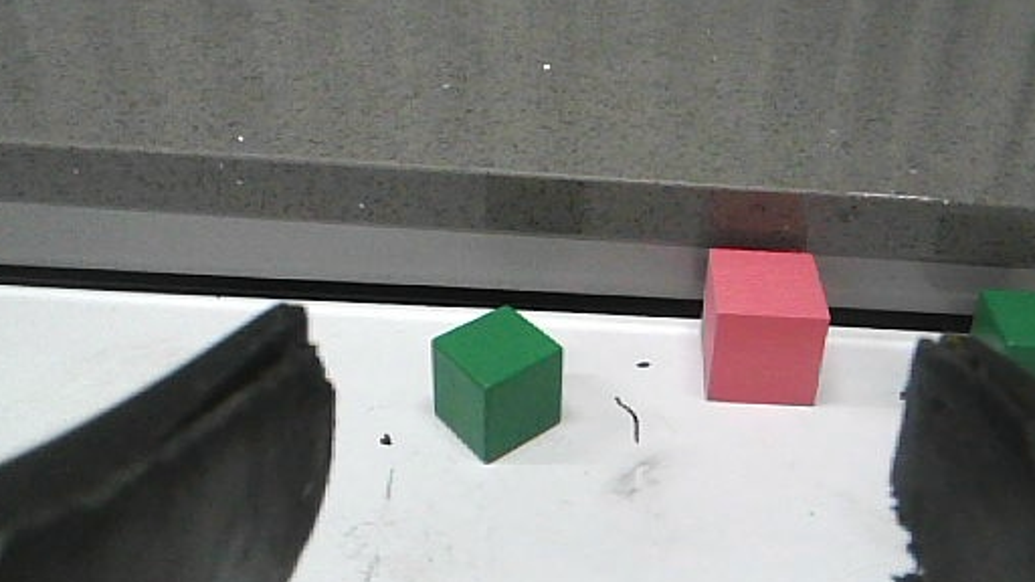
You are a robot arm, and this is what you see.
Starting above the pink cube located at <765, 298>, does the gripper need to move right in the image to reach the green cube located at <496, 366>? no
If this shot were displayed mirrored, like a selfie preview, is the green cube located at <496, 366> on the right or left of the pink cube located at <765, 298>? right
